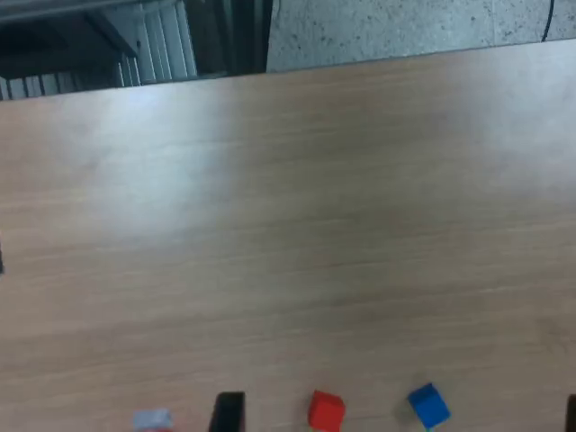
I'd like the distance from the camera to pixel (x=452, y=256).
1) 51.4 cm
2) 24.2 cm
1) 51.4 cm
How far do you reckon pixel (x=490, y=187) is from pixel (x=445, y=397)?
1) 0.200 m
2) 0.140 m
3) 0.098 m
1) 0.200 m
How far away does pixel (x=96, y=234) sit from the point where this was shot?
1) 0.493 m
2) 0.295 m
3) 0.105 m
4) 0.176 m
1) 0.493 m
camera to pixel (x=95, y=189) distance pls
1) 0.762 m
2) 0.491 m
2) 0.491 m
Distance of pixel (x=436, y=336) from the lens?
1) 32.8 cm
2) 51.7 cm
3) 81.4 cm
2) 51.7 cm
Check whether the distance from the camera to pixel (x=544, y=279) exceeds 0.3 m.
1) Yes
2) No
1) Yes
